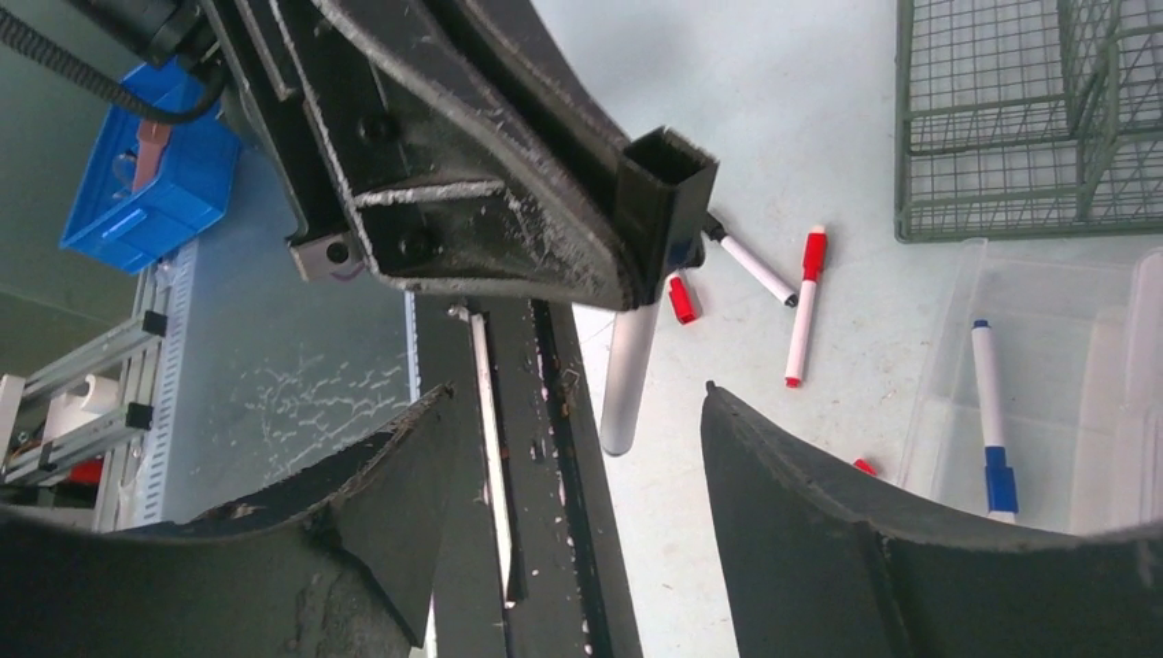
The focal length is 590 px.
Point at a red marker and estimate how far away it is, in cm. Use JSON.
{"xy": [818, 239], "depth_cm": 39.0}
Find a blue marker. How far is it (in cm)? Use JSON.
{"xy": [999, 473], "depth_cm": 30.0}
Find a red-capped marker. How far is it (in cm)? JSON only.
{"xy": [680, 295], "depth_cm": 42.5}
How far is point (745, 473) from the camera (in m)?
0.10
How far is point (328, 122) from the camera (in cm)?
13.9
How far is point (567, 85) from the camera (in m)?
0.12
